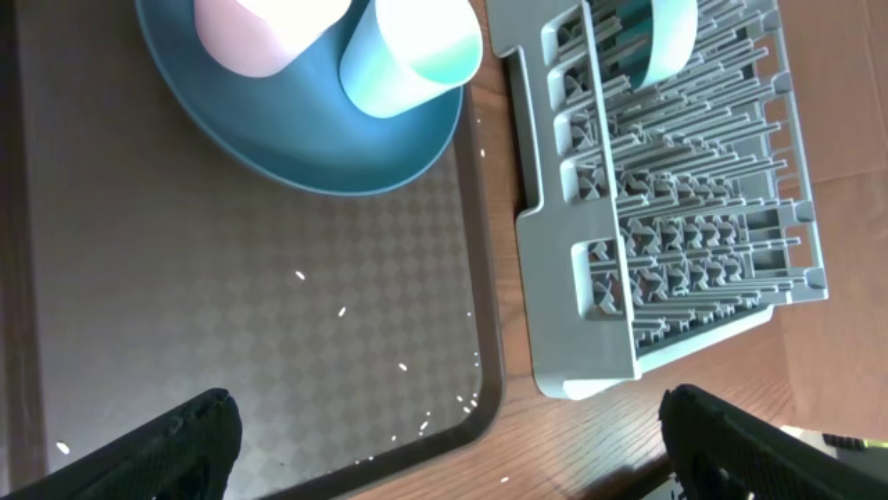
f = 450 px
Checking alignment with the brown tray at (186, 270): does the arm go left or right?
Left.
Forward distance along the approach axis, fingertips to the brown tray?
15.4 centimetres.
